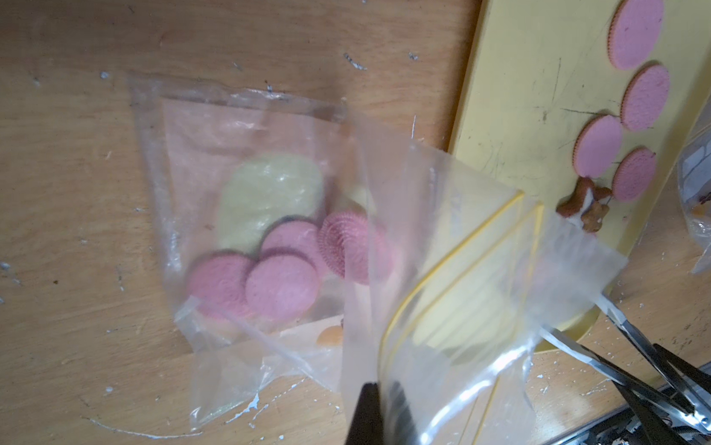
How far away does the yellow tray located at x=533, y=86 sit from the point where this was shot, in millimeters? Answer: roughly 184 millimeters
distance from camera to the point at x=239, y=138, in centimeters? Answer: roughly 15.1 centimeters
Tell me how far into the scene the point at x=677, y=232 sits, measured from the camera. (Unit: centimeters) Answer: roughly 30.0 centimeters
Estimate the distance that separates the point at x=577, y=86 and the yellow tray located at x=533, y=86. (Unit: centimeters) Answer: roughly 3.9 centimeters
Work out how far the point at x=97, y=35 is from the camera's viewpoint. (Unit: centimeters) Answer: roughly 12.5 centimeters
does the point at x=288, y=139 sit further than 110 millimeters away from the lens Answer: yep
